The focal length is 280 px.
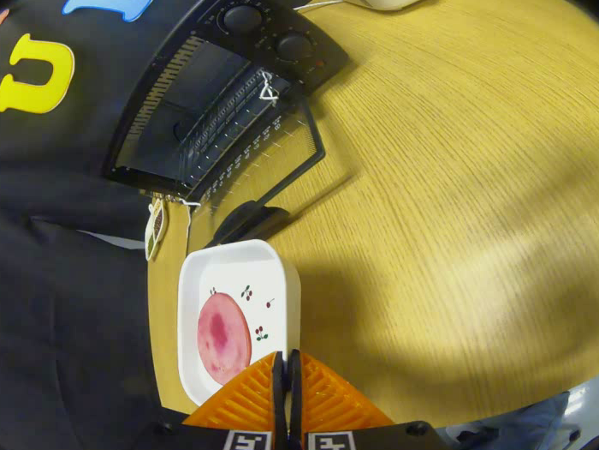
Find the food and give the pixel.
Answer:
(222,338)

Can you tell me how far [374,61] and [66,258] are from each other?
1.05 m

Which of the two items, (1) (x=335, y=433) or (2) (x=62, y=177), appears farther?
(2) (x=62, y=177)

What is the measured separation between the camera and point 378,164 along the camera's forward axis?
0.735 feet

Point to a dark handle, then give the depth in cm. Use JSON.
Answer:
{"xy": [250, 222], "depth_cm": 27.7}

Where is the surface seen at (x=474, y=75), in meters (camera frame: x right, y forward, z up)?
(0.142, 0.163, 0.144)

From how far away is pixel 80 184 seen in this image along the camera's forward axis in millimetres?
762

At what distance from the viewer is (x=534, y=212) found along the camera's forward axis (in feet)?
0.42

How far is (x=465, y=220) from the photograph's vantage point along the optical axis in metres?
0.16

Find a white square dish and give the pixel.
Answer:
(272, 271)

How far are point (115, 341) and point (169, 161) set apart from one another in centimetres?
68.7

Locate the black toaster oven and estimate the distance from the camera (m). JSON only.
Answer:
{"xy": [221, 99], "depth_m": 0.436}

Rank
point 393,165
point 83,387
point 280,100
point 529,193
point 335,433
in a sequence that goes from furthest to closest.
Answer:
point 83,387 > point 280,100 > point 393,165 > point 529,193 > point 335,433

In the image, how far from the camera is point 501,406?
0.352 ft

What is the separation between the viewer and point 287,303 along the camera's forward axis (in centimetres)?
14.2

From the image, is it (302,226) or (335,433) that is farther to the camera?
(302,226)

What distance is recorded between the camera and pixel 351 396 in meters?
0.09

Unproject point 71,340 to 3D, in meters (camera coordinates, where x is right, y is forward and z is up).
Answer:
(-0.694, 0.563, -0.380)

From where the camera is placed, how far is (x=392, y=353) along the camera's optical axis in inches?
7.24

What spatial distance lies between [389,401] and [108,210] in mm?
1102

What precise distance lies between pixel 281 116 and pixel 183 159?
22.6 cm

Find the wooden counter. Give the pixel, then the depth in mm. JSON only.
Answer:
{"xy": [467, 186], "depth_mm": 165}
